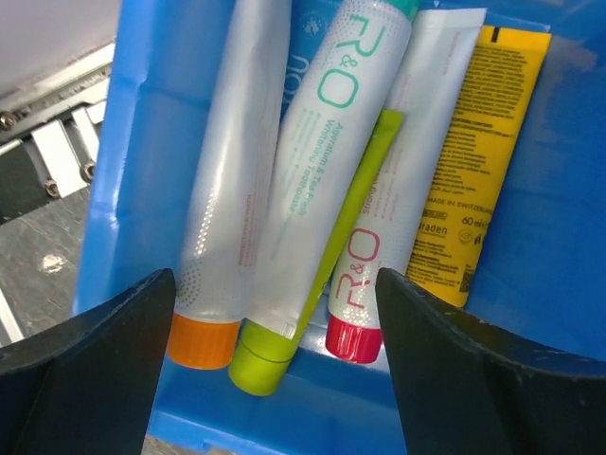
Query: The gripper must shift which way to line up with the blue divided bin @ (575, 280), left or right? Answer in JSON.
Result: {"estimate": "right"}
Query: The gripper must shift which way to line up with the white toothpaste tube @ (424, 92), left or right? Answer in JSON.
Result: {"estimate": "right"}
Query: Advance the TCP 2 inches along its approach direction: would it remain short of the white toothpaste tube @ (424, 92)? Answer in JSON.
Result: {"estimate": true}
